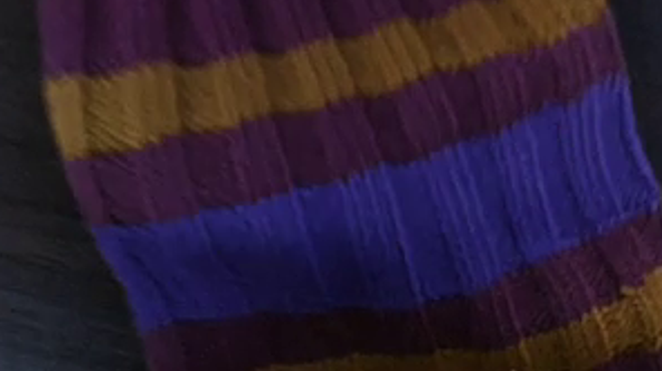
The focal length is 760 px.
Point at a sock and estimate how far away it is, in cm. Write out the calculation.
Location: (341, 106)
Edge pixels: (56, 139), (618, 42)
Size in pixels = √((618 − 56)² + (139 − 42)²) = 570 px
Actual size ≈ 8.6 cm
Depth = focal length × actual size / size in pixels = 760 × 8.6 / 570 = 11.5 cm
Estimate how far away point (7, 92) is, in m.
0.113
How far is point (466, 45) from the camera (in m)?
0.111
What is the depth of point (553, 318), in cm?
10.9
